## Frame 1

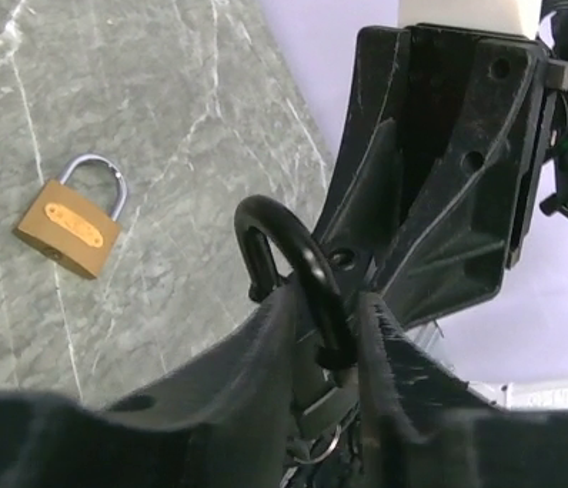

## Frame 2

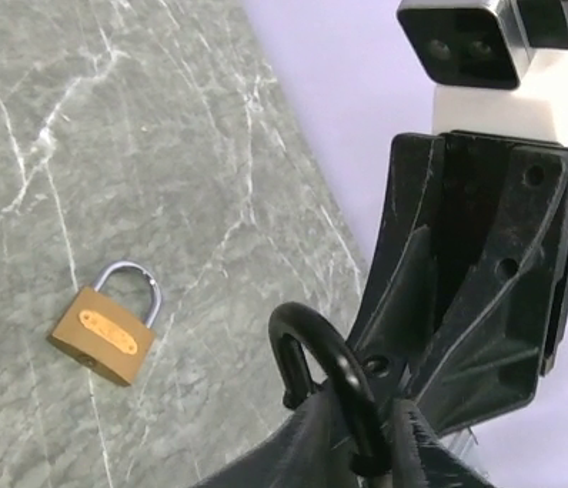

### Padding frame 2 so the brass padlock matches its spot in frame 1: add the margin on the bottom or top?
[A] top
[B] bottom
[B]

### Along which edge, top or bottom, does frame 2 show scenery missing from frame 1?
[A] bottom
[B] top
[B]

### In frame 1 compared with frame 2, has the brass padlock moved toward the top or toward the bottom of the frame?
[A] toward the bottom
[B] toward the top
[B]

